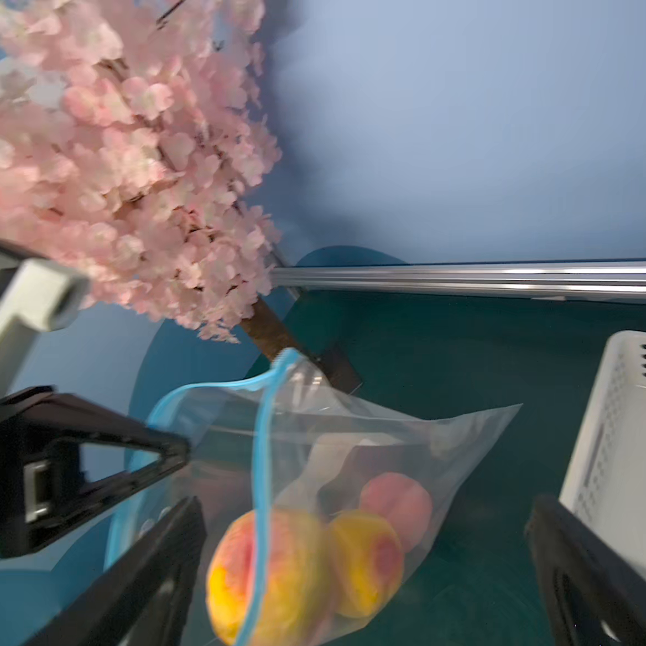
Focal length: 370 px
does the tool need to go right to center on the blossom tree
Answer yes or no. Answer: no
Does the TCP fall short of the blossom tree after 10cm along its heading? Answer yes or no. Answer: yes
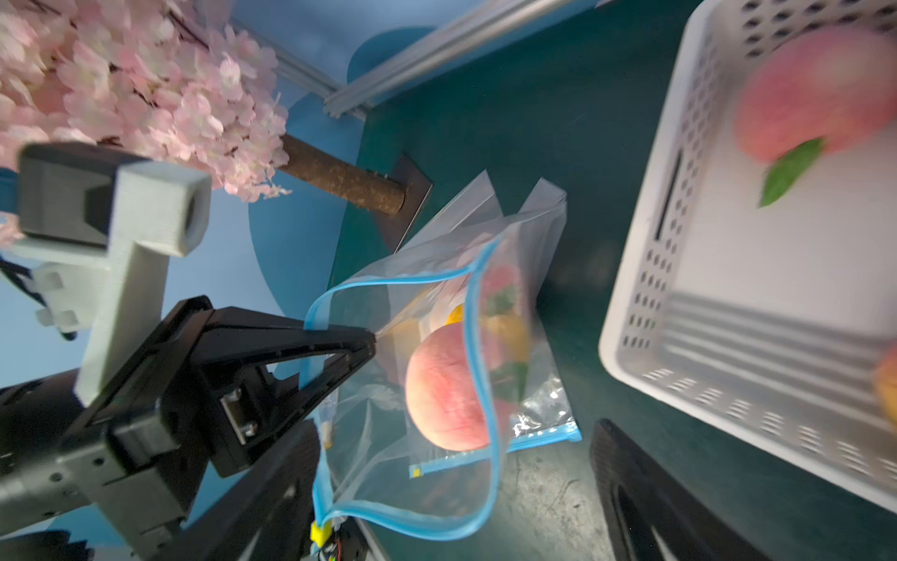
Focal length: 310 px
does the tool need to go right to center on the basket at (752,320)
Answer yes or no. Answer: yes
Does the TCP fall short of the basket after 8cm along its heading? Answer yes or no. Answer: yes
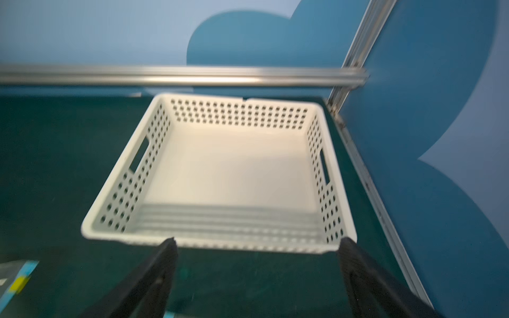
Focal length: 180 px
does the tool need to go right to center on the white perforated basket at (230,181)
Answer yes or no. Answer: no
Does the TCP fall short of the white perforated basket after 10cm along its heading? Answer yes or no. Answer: yes
